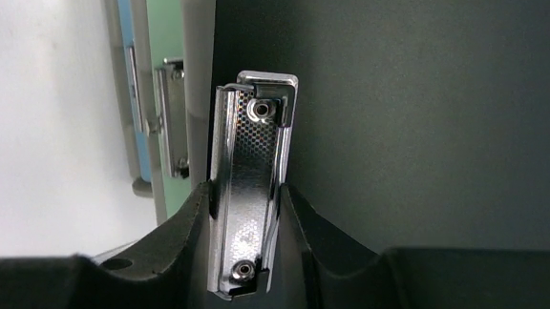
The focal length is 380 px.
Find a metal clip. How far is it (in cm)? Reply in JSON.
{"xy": [256, 107], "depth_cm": 13.1}
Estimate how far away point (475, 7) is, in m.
0.160
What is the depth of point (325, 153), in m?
0.160
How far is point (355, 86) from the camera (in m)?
0.155
